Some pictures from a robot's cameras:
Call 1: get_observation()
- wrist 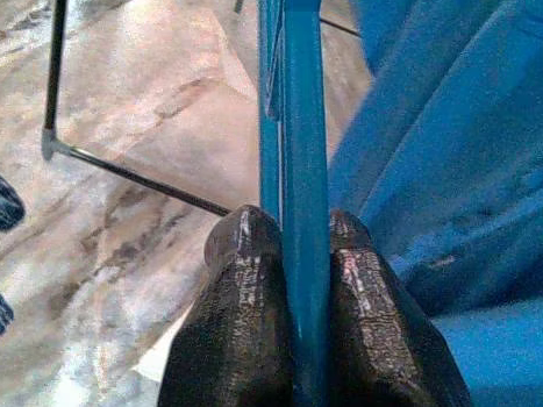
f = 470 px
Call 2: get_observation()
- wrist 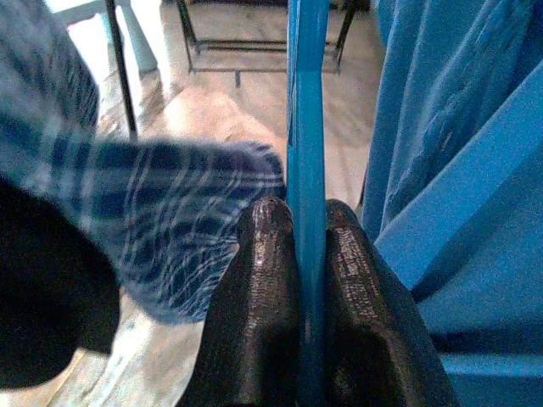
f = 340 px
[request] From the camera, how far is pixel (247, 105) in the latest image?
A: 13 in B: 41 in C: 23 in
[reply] B
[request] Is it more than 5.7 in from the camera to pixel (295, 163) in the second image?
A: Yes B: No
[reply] B
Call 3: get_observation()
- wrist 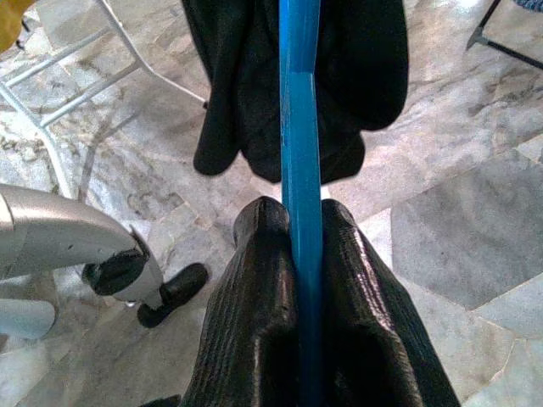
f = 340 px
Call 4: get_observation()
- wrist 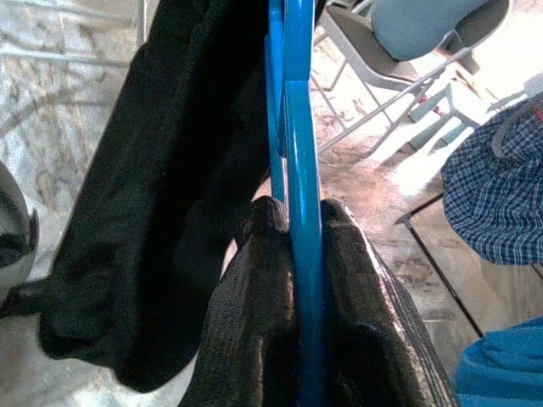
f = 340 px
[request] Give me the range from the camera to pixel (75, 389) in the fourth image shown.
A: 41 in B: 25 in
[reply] B
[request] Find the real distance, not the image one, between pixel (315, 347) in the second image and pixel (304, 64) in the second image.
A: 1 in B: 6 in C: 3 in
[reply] C
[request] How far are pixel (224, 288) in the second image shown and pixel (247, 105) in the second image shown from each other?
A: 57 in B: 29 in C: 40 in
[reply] C
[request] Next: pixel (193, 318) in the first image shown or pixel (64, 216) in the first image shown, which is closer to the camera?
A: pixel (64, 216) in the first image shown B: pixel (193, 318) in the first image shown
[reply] B
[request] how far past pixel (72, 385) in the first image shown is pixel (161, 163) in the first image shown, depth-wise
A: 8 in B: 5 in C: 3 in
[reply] A
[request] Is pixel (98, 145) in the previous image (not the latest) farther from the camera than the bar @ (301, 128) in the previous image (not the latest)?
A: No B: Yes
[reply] B
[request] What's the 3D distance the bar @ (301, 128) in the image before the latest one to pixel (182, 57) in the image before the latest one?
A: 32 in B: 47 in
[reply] B
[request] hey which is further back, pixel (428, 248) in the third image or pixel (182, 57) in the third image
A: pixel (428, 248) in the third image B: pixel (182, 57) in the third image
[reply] B
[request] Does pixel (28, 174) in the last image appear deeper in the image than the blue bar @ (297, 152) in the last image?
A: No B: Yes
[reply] B
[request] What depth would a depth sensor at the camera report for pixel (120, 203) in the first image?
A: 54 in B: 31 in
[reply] B
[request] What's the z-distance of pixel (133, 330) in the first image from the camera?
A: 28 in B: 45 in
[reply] A
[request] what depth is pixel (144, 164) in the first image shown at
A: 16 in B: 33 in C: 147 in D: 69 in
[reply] B
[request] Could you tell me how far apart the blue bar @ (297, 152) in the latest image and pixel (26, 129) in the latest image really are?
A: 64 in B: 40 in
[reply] B
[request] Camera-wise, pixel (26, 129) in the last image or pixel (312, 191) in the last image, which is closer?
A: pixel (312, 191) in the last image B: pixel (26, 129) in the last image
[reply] A
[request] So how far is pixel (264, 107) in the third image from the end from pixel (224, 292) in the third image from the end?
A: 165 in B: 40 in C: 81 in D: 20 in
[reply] B
